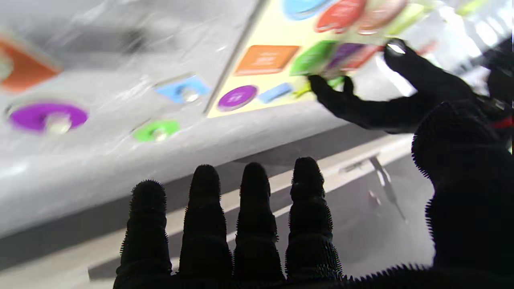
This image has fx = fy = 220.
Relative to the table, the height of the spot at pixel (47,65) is 0 millimetres.
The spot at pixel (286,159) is 43 millimetres above the table.
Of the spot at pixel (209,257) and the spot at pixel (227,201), the spot at pixel (227,201) is lower.
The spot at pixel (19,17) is 0 millimetres above the table.
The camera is 110 millimetres above the table.
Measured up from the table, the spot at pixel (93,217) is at 21 millimetres.
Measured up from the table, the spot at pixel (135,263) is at 113 millimetres.
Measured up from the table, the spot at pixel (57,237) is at 33 millimetres.
